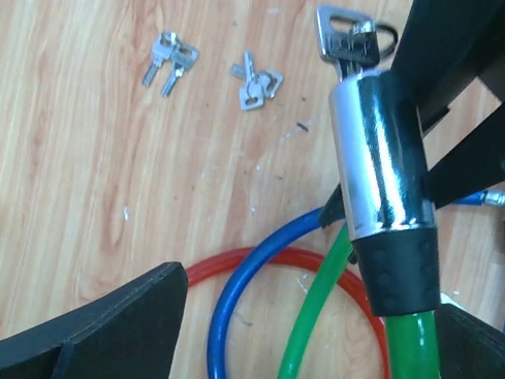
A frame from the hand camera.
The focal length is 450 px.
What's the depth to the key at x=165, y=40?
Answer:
12.9 inches
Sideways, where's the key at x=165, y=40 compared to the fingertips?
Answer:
4.2 inches to the left
